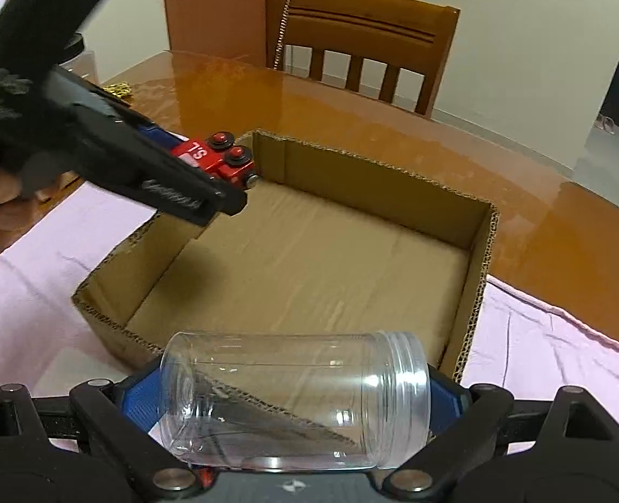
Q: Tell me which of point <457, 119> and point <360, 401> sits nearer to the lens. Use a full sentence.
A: When point <457, 119> and point <360, 401> are compared by distance to the camera, the closer is point <360, 401>.
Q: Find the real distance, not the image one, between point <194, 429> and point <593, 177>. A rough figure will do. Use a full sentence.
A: The distance from point <194, 429> to point <593, 177> is 252 centimetres.
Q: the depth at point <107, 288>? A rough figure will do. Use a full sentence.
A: From the look of it, point <107, 288> is 27 centimetres from the camera.
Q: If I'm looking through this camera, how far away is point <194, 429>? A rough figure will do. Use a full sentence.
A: The camera is separated from point <194, 429> by 12 centimetres.
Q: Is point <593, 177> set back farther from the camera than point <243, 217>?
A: yep
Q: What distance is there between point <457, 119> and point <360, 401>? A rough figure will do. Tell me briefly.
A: Straight-line distance, point <457, 119> to point <360, 401>: 218 centimetres.
